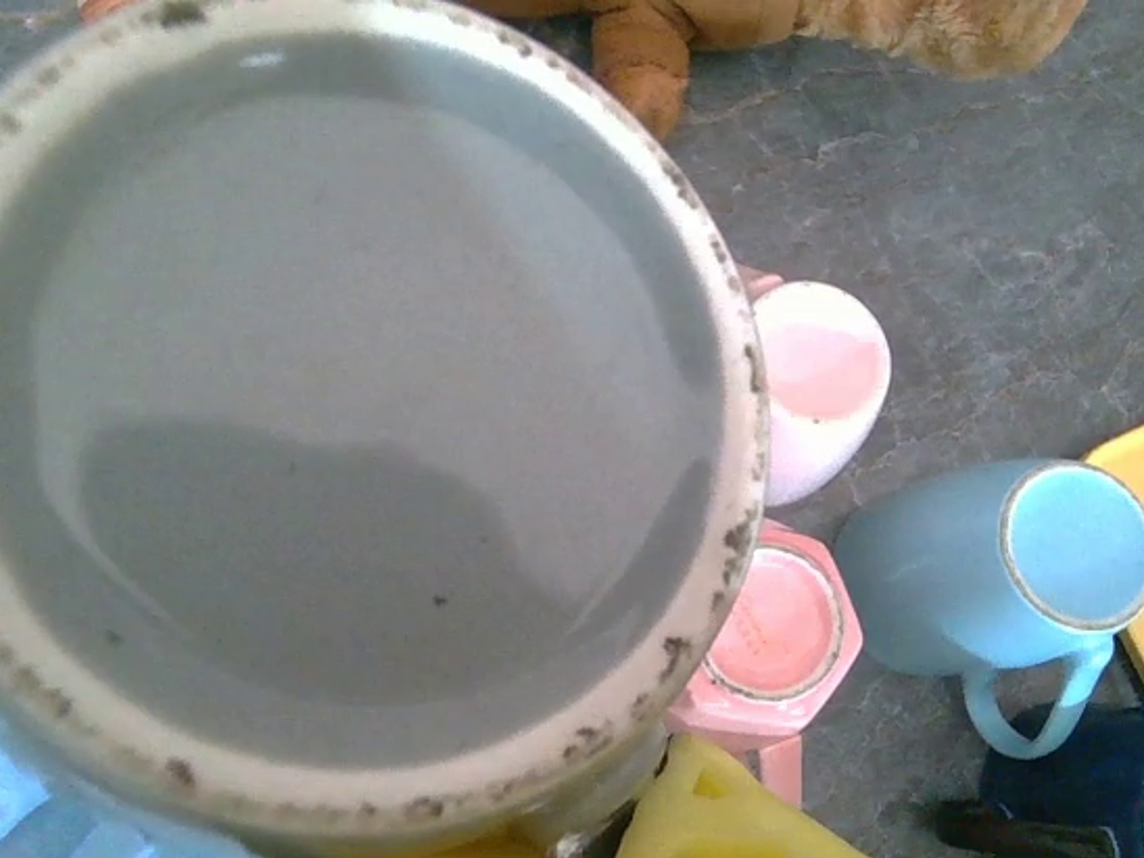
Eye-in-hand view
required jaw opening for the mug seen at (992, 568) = 0.094 m
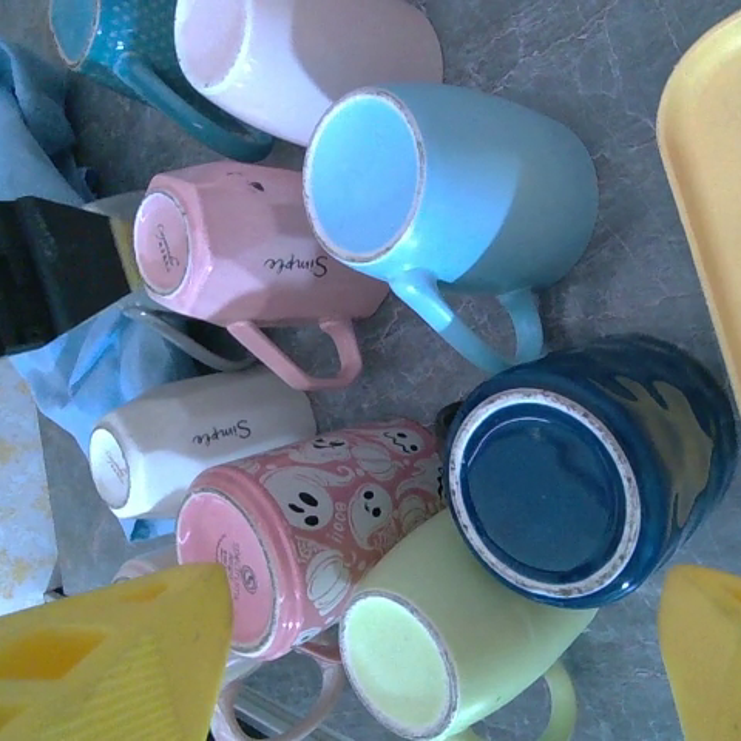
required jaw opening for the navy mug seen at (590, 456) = 0.076 m
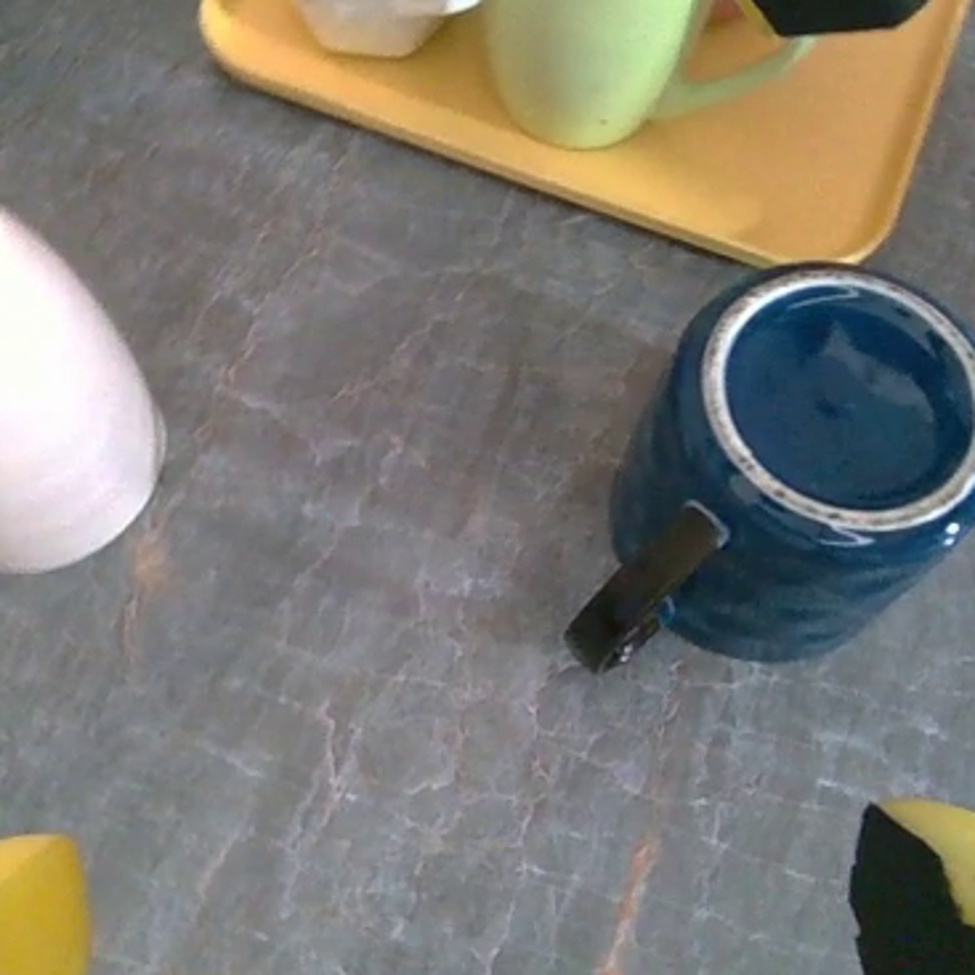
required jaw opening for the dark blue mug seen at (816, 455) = 0.078 m
